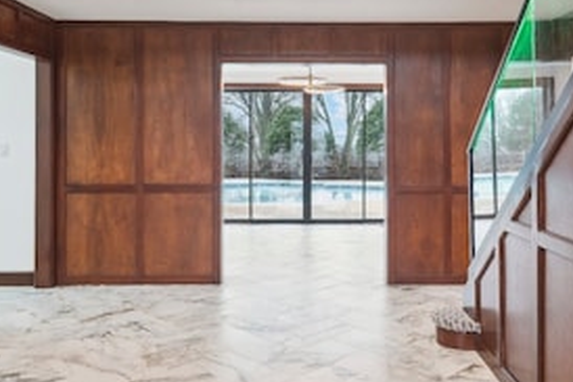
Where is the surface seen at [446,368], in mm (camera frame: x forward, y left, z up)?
(3844, -996, -1087)

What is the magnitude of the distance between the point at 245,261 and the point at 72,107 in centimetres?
267

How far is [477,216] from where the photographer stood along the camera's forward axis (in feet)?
13.9

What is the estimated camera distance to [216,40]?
6.11 meters

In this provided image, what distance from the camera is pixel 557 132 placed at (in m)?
2.64

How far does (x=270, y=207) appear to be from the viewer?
36.5 ft

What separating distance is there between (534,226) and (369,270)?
13.0 ft

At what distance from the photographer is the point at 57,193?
6220 mm

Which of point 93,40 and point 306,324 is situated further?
point 93,40

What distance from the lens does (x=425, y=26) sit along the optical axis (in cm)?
602

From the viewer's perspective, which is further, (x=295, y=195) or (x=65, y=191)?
(x=295, y=195)

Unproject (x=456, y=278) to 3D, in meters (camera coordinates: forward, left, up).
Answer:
(6.15, -1.72, -0.87)

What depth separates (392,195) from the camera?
6.12 m

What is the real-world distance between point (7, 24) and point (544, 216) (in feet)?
14.7

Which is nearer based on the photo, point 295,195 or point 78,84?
point 78,84

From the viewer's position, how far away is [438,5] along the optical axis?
523 centimetres

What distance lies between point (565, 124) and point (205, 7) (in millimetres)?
3731

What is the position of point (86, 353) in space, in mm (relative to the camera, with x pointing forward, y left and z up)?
(4321, 1333, -1085)

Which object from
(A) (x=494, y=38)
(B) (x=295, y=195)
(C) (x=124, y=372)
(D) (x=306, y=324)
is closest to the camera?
(C) (x=124, y=372)

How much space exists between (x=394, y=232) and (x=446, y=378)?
2.58m

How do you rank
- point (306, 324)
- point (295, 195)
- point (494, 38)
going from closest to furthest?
point (306, 324)
point (494, 38)
point (295, 195)

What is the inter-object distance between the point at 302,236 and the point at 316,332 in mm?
4697

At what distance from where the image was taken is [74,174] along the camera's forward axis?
6233 millimetres
